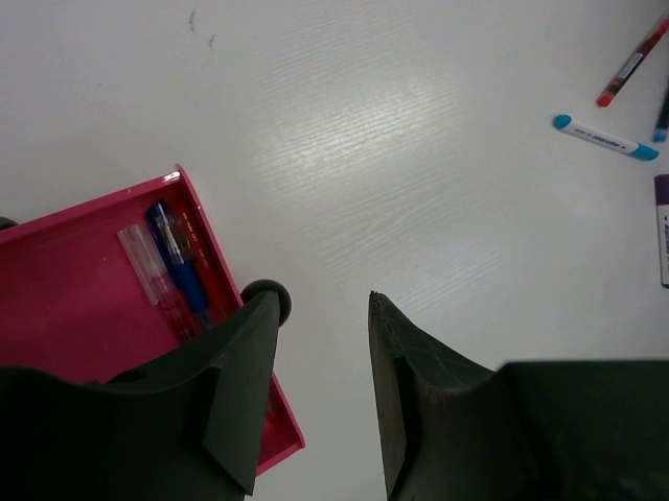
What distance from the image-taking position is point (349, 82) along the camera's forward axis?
30.8cm

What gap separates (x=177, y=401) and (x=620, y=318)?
485mm

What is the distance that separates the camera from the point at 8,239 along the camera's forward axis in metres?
0.17

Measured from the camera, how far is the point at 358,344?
33.9 cm

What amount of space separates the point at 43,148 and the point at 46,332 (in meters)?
0.12

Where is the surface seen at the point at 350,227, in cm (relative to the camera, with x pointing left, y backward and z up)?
(-1.0, -32.3, 1.9)

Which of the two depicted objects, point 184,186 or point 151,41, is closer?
point 184,186

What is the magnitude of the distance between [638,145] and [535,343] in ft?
0.70

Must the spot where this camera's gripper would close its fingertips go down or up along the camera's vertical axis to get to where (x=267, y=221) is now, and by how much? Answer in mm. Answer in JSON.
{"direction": "up", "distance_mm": 40}

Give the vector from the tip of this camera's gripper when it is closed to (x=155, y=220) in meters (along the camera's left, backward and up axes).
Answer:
(0.091, -0.069, 0.035)

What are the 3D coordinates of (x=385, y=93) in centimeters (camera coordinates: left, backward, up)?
(-3.6, -31.7, 12.2)

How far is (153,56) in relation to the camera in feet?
0.88

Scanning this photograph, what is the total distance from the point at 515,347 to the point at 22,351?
1.237 feet

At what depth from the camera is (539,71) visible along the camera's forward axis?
0.35m

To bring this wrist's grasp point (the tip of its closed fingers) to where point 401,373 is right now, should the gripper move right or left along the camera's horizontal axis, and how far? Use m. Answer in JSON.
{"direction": "right", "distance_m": 0.018}

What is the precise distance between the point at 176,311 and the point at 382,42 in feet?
0.80

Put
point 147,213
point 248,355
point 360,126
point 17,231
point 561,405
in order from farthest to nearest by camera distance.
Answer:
point 360,126 → point 147,213 → point 17,231 → point 248,355 → point 561,405

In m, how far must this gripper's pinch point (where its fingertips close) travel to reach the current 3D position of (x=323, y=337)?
0.19

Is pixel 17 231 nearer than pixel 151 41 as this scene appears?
Yes

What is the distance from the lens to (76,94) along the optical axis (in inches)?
10.14

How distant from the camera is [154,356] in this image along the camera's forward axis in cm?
22.6

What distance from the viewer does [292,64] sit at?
294 mm

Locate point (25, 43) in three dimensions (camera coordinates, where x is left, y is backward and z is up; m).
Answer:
(0.190, -0.247, 0.126)

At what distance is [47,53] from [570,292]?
461mm

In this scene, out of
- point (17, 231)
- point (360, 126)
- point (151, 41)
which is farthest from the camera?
point (360, 126)

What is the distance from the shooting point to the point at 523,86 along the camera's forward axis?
13.83 inches

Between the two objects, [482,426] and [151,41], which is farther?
[151,41]
